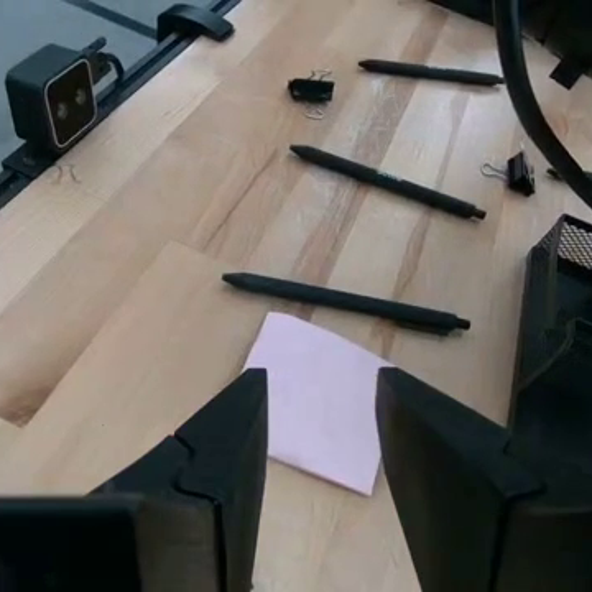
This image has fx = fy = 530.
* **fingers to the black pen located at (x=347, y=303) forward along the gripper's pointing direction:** 18.7 centimeters
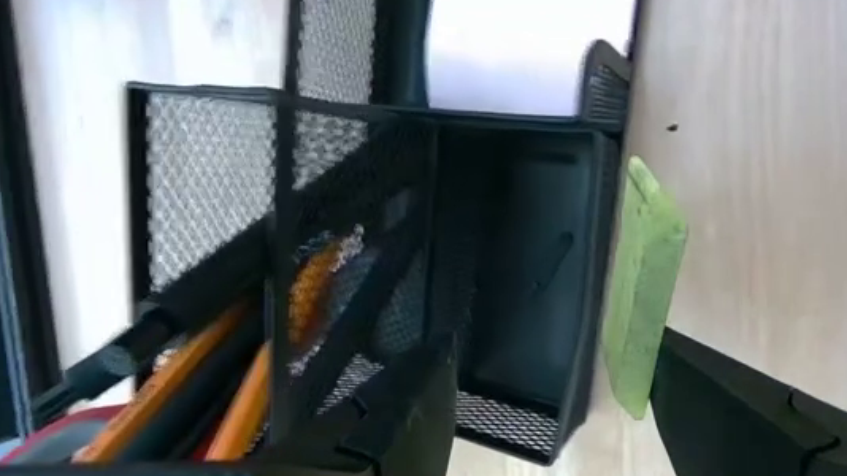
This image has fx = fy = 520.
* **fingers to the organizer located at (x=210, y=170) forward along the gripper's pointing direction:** 2.4 centimeters
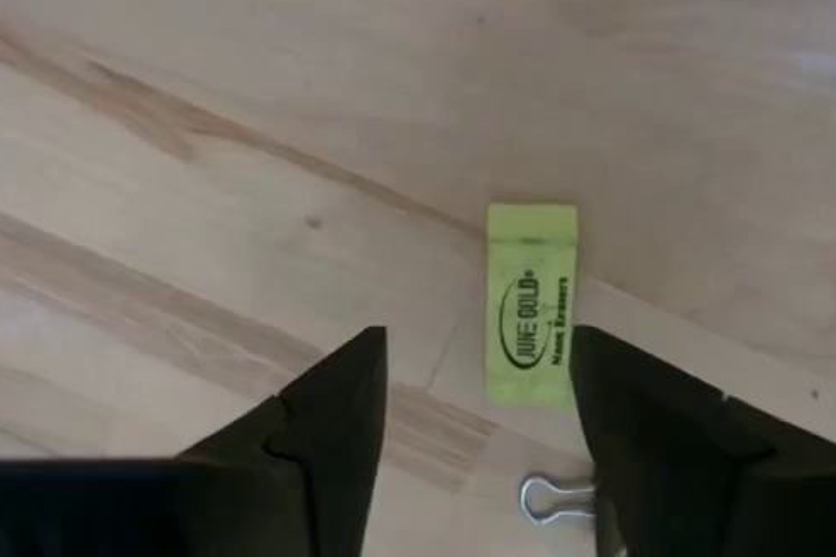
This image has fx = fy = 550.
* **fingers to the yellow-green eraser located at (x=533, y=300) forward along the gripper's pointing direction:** 2.2 centimeters
